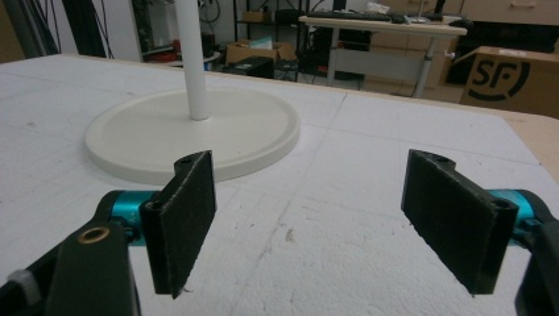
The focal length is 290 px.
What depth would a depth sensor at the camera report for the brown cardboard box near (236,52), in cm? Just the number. 248.8
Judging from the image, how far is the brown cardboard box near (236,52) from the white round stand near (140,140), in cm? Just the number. 241.8
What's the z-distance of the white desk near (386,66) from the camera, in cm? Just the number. 182.5
